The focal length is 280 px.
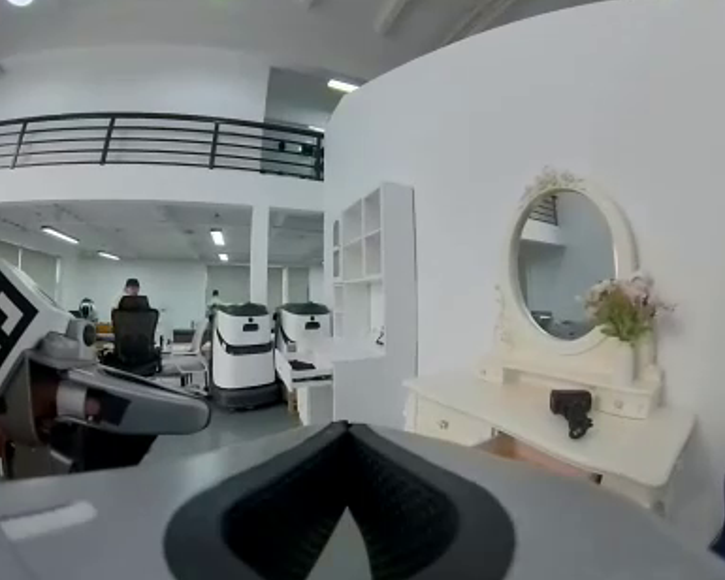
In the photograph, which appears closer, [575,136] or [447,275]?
[575,136]

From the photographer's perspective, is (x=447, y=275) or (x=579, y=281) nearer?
(x=579, y=281)

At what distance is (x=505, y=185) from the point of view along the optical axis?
117.7cm

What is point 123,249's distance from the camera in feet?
15.463

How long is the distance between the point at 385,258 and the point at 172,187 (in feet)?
8.889

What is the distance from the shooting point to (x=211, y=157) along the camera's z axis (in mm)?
3056

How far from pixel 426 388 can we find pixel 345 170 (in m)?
2.504

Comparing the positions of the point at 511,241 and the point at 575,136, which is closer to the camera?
the point at 575,136

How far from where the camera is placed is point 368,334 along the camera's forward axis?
2.256 m

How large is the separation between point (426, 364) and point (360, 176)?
1.790 meters

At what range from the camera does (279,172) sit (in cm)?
348.1

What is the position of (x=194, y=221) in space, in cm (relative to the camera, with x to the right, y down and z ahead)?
(-251.0, -103.9, 384.8)

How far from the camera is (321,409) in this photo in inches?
77.17

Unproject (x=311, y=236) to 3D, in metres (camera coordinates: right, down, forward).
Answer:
(-0.869, -0.923, 4.804)

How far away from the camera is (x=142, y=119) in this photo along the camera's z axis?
8.490 ft

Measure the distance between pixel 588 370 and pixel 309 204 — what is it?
11.028 feet

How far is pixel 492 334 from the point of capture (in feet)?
4.120
